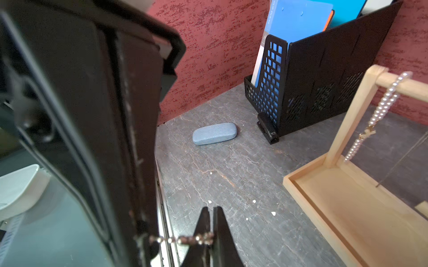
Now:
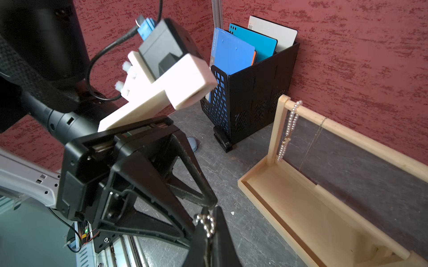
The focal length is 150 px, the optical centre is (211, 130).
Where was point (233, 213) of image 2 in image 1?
[274, 213]
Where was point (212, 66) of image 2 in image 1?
[268, 37]
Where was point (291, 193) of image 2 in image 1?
[360, 207]
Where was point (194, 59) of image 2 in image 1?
moved
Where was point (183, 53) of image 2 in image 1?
moved
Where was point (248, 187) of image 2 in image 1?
[298, 188]
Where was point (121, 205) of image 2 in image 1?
moved
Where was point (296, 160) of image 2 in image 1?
[370, 166]
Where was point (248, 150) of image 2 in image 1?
[298, 145]
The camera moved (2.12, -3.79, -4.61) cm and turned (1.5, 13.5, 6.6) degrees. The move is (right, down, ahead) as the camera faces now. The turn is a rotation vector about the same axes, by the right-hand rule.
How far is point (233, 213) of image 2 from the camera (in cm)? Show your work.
In image 1: (274, 213)
Lens distortion: small, but non-square pixels can throw off triangulation
Estimated depth ≈ 42.0 cm
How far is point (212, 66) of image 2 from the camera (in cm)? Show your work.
In image 1: (268, 37)
Lens distortion: small, but non-square pixels can throw off triangulation
Estimated depth ≈ 42.4 cm
